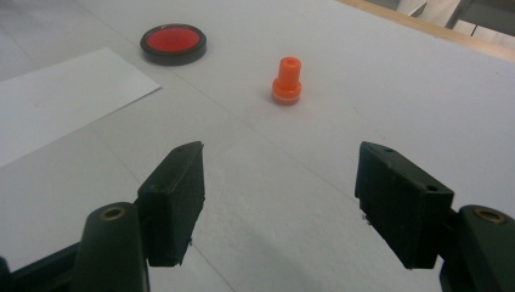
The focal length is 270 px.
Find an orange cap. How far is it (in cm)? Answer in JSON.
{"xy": [287, 88], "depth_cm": 22.7}
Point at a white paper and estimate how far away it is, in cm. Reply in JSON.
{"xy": [60, 97], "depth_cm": 23.0}
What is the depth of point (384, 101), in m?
0.248
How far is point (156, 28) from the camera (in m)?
0.296
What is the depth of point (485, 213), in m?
0.064
